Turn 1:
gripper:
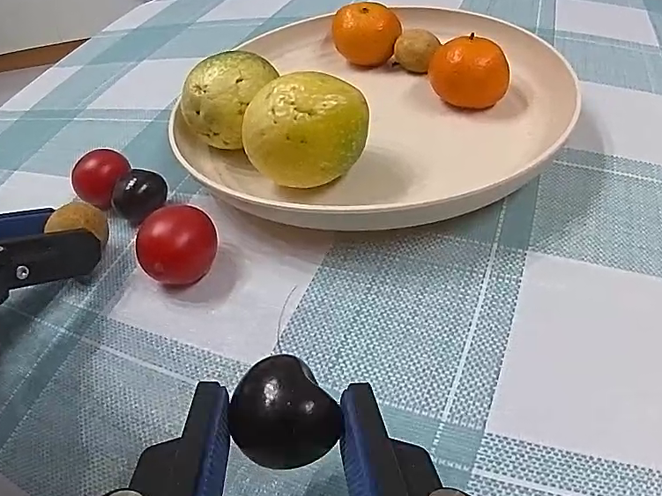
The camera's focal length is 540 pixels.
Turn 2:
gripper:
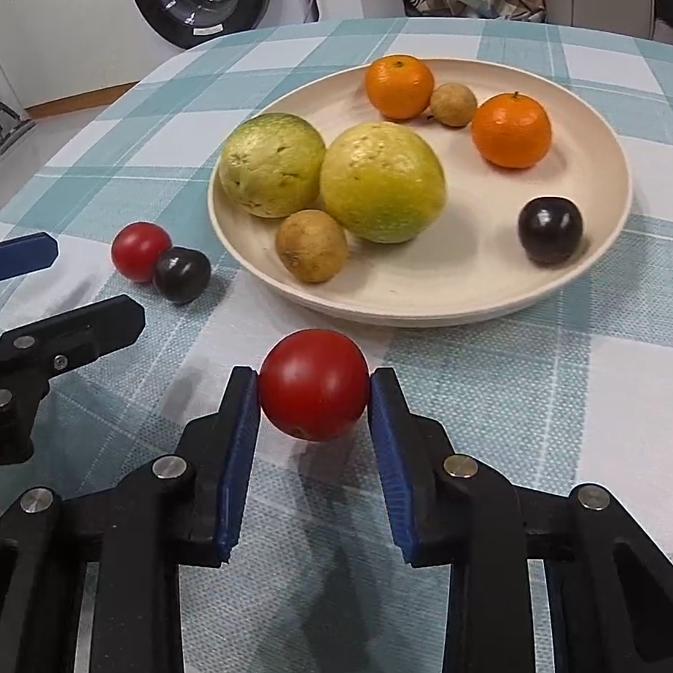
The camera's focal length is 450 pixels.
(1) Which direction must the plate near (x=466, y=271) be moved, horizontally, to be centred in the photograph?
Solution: left
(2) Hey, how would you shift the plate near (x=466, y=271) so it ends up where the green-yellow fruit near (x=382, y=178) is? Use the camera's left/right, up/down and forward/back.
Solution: 3.6 cm to the left, 3.2 cm up, 1.4 cm back
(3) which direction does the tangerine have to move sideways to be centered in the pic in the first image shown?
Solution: left
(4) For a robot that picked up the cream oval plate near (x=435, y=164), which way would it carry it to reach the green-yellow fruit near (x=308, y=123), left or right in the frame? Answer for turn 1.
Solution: left
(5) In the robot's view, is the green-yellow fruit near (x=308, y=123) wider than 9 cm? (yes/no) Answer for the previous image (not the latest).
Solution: no
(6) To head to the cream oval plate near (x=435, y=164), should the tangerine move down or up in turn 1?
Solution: down
